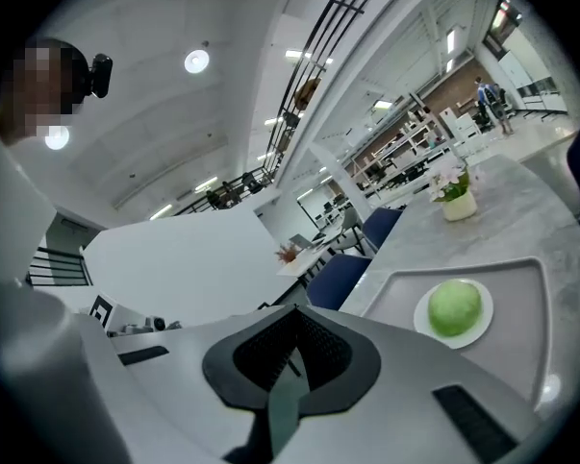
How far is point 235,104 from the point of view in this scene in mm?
3699

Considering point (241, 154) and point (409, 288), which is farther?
point (241, 154)

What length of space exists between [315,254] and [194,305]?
244.2 cm

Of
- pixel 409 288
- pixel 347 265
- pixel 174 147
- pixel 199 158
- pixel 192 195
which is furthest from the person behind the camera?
pixel 192 195

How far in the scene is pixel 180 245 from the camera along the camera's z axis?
2423mm

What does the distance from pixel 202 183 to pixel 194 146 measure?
208.5cm

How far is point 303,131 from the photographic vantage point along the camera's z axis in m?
2.84

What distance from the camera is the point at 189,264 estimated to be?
2.40 meters

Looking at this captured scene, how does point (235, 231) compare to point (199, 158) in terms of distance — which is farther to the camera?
point (199, 158)

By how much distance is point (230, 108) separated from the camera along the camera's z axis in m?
3.85

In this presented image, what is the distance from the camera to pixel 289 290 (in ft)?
9.86

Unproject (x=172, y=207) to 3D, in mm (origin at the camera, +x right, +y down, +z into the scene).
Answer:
(-5311, -1143, 5561)

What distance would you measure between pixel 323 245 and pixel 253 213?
7.356ft

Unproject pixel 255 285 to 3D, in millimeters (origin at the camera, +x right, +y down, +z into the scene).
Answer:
(-700, 1078, 2778)

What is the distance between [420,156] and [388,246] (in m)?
2.32

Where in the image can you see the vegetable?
(456, 306)

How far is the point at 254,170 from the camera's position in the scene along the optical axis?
5395mm

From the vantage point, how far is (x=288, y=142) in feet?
12.81
